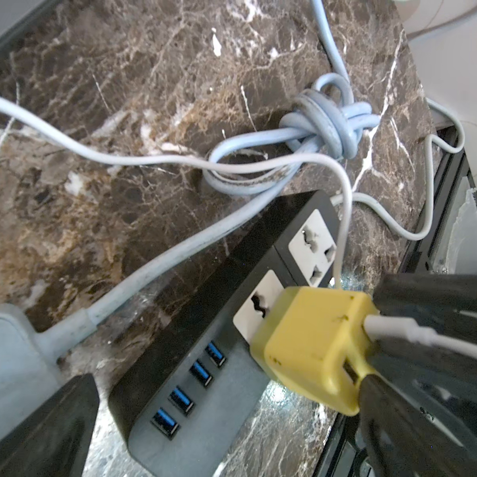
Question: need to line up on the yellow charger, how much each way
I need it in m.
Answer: Jog 0.035 m right and 0.005 m up.

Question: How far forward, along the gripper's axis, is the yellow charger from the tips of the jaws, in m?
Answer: It's 0.015 m.

